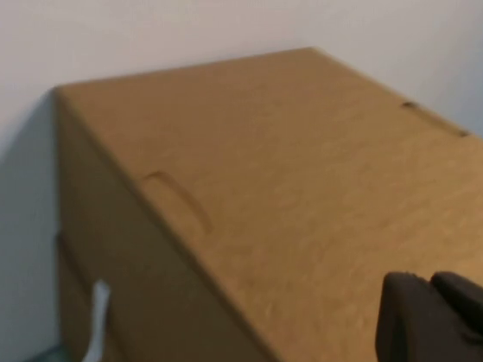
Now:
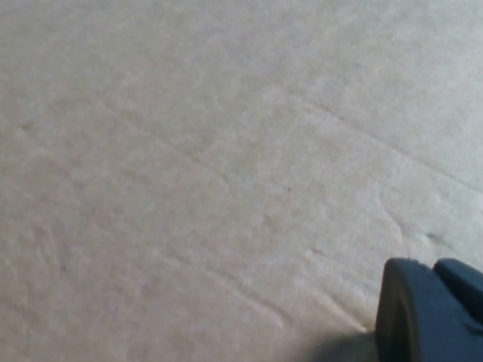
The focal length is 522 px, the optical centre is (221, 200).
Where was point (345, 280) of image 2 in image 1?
hidden
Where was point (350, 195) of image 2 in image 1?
hidden
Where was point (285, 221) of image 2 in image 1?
hidden
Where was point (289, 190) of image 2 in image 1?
hidden
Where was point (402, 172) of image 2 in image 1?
hidden
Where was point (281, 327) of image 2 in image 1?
hidden
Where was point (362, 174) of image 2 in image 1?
hidden
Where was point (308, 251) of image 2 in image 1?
hidden
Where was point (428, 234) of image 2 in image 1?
hidden
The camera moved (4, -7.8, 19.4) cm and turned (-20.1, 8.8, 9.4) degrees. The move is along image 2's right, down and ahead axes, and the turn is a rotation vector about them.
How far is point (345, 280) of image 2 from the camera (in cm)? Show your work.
Same point in image 1: hidden, so can't triangulate
Estimated depth ≈ 16.0 cm
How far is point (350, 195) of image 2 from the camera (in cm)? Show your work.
Same point in image 1: hidden, so can't triangulate
Estimated depth ≈ 18.0 cm
